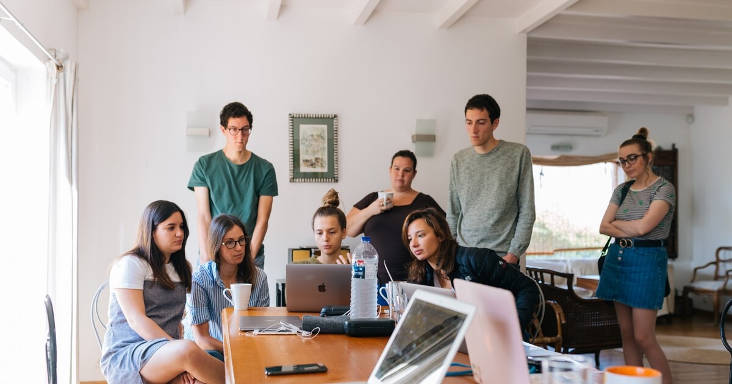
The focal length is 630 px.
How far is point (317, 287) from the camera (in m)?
2.479
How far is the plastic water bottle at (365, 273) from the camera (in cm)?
219.9
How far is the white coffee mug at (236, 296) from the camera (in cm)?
252.9
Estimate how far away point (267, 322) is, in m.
2.173
